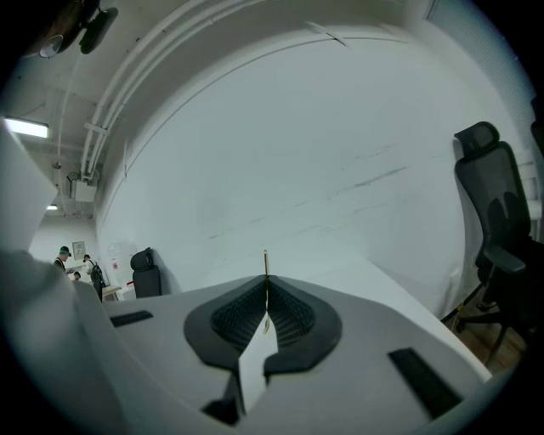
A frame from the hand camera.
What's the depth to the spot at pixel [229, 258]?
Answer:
~61.9cm
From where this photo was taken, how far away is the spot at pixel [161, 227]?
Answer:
~78.1cm
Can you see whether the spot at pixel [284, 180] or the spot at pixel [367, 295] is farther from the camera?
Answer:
the spot at pixel [284, 180]
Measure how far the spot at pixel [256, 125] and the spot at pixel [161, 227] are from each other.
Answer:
~94.7cm
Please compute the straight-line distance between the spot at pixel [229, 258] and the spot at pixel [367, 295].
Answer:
~59.2cm
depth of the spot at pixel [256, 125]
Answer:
~57.5cm
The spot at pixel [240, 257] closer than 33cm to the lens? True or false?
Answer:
false
